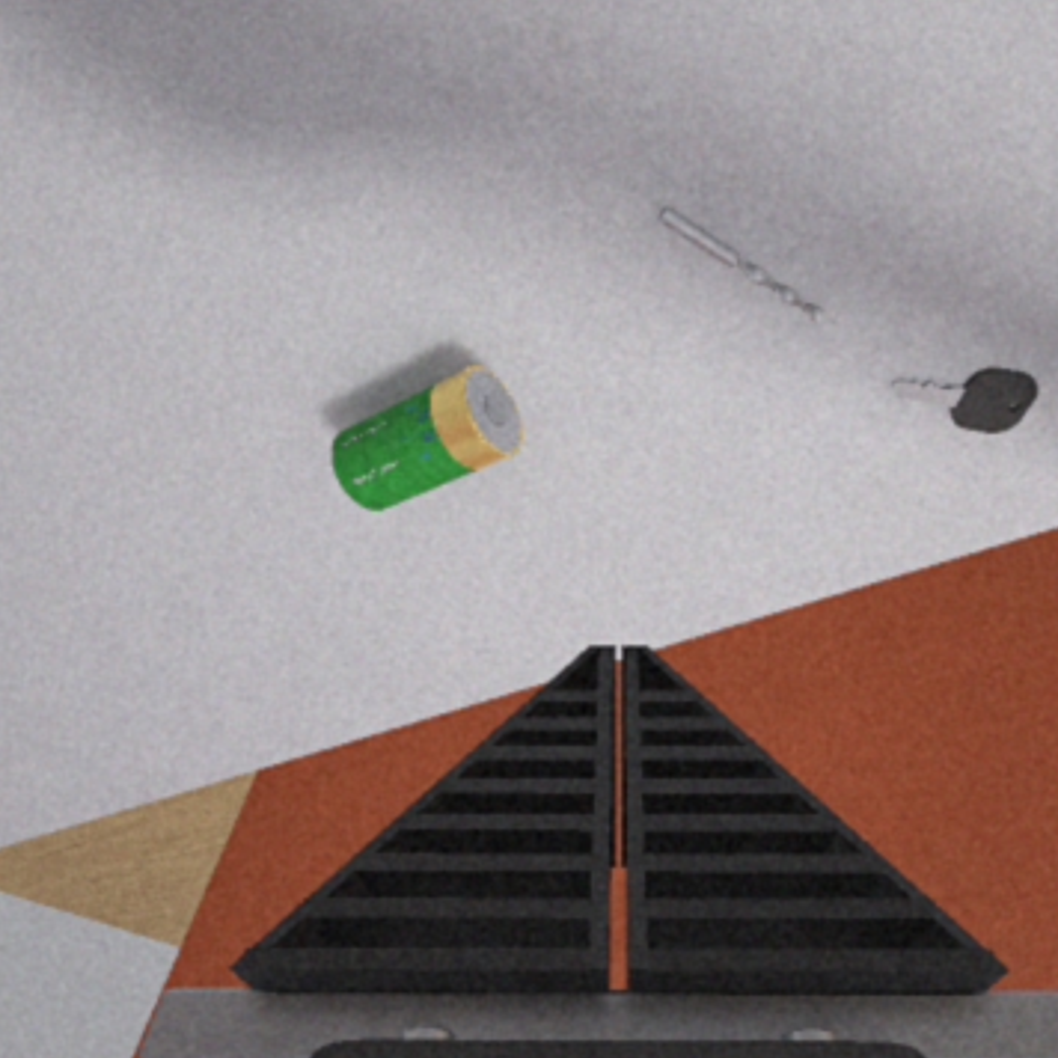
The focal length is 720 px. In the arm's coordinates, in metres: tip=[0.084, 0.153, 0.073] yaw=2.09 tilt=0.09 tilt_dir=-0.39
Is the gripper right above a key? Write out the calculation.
Key: pixel (979, 399)
Spot straight below the gripper: (654, 237)
Gap right in the image ≈ 0.111 m
Gap up in the image ≈ -0.051 m
Image right, in the arm's axes = (cos(yaw), sin(yaw)) = (cos(2.09), sin(2.09)) = (-0.496, 0.868)
Image up, in the arm's axes = (-sin(yaw), cos(yaw)) = (-0.868, -0.496)
Move = gap right · image right + gap up · image up = 0.111 · (-0.496, 0.868) + (-0.051) · (-0.868, -0.496) = (-0.011, 0.122) m
Target = tip + move = (0.084, 0.153) + (-0.011, 0.122) = (0.073, 0.275) m
Distance to move = √((-0.011)² + 0.122²) = 0.122 m
Lined up (within 0.02 m)? 0.122 ≥ 0.02, so no
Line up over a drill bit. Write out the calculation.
Drill bit: pixel (735, 260)
Spot straight below the gripper: (654, 237)
Gap right in the image ≈ 0.024 m
Gap up in the image ≈ -0.004 m
Image right, in the arm's axes = (cos(yaw), sin(yaw)) = (cos(2.09), sin(2.09)) = (-0.496, 0.868)
Image up, in the arm's axes = (-sin(yaw), cos(yaw)) = (-0.868, -0.496)
Move = gap right · image right + gap up · image up = 0.024 · (-0.496, 0.868) + (-0.004) · (-0.868, -0.496) = (-0.008, 0.023) m
Target = tip + move = (0.084, 0.153) + (-0.008, 0.023) = (0.076, 0.176) m
Distance to move = √((-0.008)² + 0.023²) = 0.024 m
Already lined up (within 0.02 m)? 0.024 ≥ 0.02, so no
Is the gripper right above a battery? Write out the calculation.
Battery: pixel (429, 441)
Spot straight below the gripper: (654, 237)
Gap right in the image ≈ -0.072 m
Gap up in the image ≈ -0.057 m
Image right, in the arm's axes = (cos(yaw), sin(yaw)) = (cos(2.09), sin(2.09)) = (-0.496, 0.868)
Image up, in the arm's axes = (-sin(yaw), cos(yaw)) = (-0.868, -0.496)
Move = gap right · image right + gap up · image up = -0.072 · (-0.496, 0.868) + (-0.057) · (-0.868, -0.496) = (0.085, -0.034) m
Target = tip + move = (0.084, 0.153) + (0.085, -0.034) = (0.169, 0.119) m
Distance to move = √(0.085² + (-0.034)²) = 0.092 m
Lined up (within 0.02 m)? 0.092 ≥ 0.02, so no
